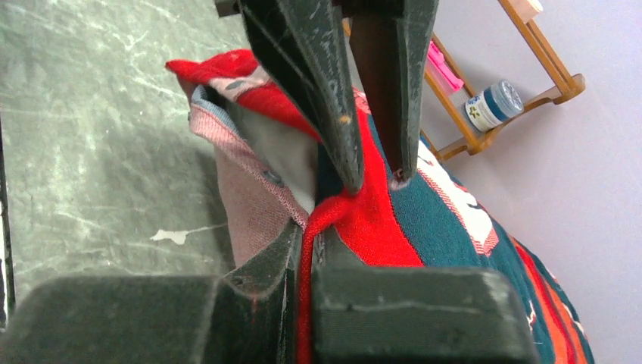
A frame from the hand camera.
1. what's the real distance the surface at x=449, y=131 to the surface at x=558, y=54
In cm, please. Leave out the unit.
22.7
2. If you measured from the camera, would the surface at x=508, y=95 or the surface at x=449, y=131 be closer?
surface at x=508, y=95
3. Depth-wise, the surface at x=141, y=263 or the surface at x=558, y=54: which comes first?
surface at x=141, y=263
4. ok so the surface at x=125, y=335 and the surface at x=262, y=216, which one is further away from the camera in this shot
surface at x=262, y=216
